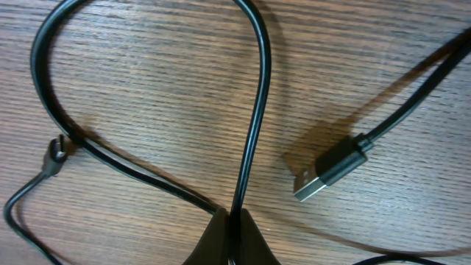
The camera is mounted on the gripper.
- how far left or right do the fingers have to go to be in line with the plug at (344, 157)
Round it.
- Right: 4 centimetres
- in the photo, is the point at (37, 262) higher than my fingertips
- No
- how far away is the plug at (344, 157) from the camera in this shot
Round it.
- 8 centimetres
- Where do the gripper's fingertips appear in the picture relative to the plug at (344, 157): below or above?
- Below
